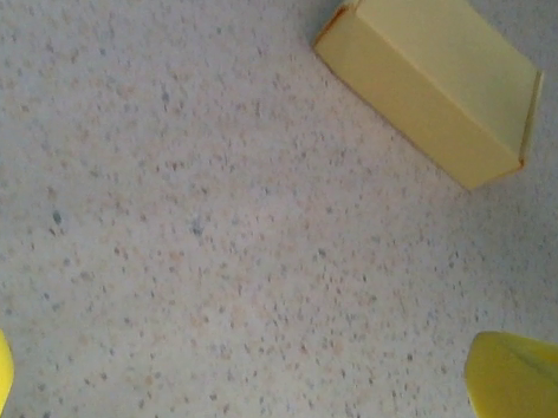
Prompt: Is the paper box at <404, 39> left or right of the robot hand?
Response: right

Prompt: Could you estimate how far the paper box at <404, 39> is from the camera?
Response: roughly 27.9 centimeters

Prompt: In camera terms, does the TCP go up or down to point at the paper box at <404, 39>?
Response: up

